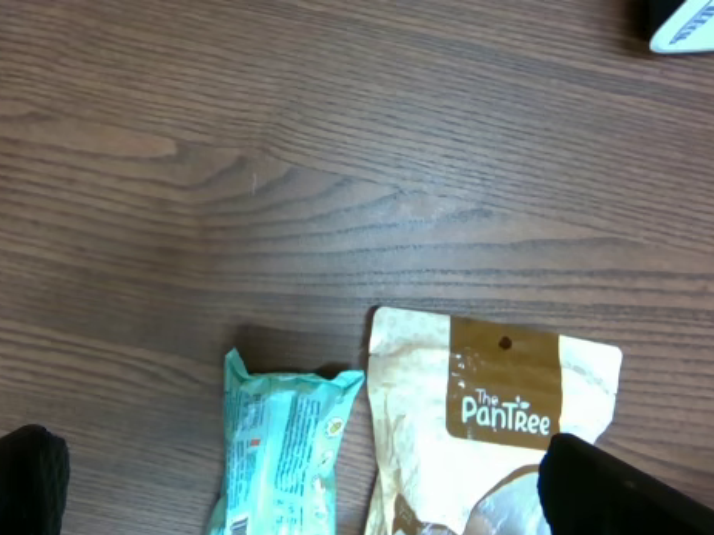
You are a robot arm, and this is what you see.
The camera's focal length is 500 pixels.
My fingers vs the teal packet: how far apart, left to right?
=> 0.7 cm left
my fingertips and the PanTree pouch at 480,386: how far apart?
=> 20.7 cm
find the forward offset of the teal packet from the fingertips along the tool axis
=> 13.8 cm
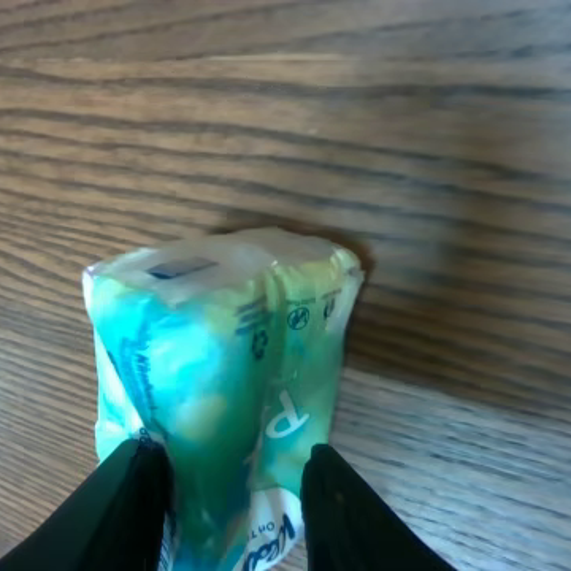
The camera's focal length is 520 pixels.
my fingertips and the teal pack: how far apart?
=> 3.5 cm
